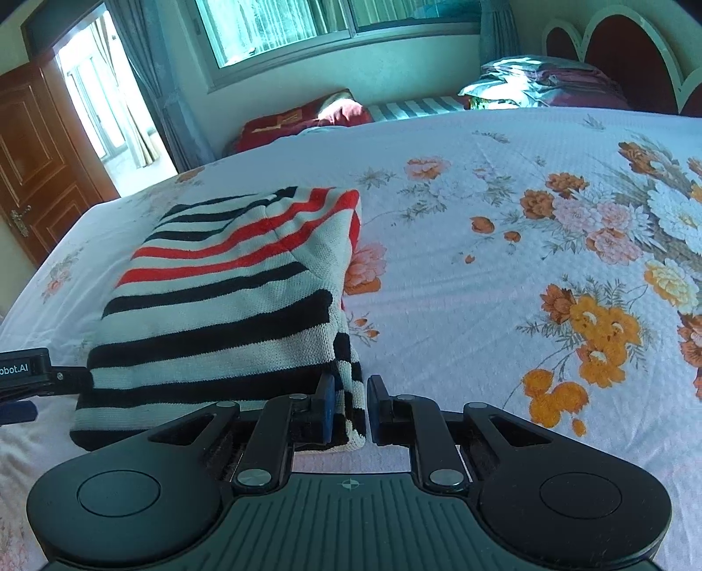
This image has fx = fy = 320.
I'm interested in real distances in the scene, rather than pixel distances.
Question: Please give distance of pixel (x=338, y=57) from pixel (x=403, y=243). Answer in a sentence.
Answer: A straight line from pixel (x=338, y=57) to pixel (x=403, y=243) would be 173.0 cm long.

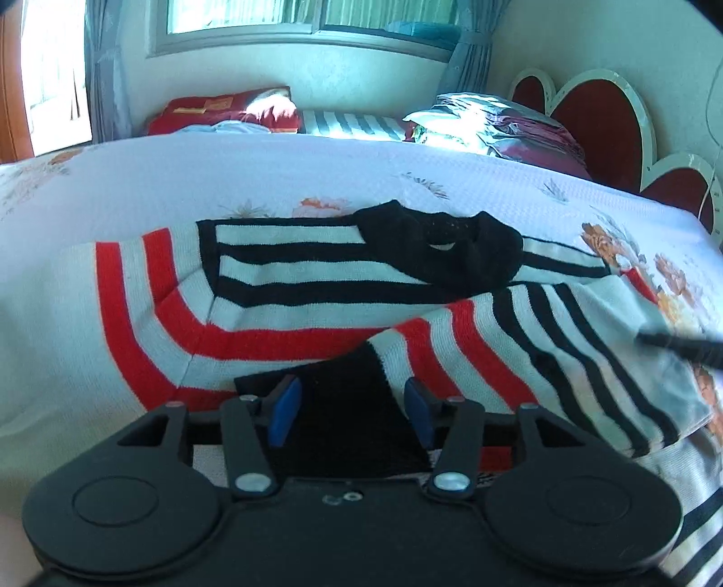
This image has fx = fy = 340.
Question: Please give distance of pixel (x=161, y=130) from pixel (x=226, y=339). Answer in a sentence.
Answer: A straight line from pixel (x=161, y=130) to pixel (x=226, y=339) would be 123.4 cm long.

